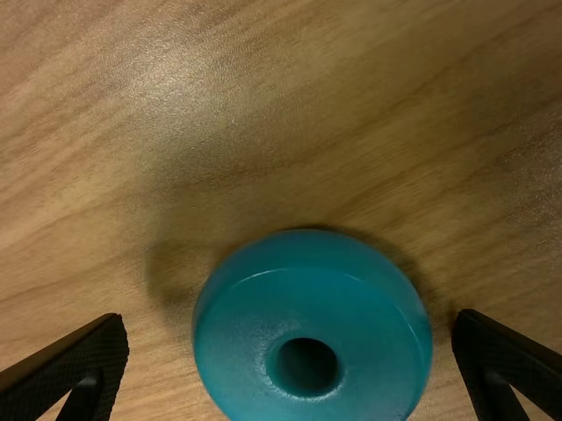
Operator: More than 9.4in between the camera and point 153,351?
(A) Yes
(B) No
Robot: (B) No
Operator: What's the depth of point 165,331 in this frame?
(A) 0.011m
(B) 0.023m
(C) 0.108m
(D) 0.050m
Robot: (C) 0.108m
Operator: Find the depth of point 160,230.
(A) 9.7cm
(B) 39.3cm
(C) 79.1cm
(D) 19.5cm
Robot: (A) 9.7cm
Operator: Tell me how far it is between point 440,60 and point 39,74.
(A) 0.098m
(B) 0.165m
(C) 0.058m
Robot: (A) 0.098m
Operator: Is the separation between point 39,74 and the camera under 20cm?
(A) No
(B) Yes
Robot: (B) Yes
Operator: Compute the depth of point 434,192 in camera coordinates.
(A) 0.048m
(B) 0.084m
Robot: (B) 0.084m
